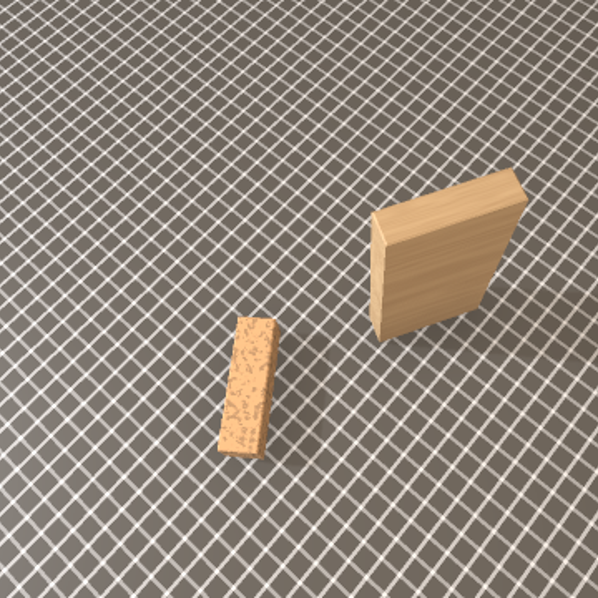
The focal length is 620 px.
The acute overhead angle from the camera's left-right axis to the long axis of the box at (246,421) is 84 degrees.
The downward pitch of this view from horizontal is 68 degrees.
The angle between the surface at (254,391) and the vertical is 89 degrees.
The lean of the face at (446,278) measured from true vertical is 0 degrees.
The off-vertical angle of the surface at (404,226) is 90 degrees.
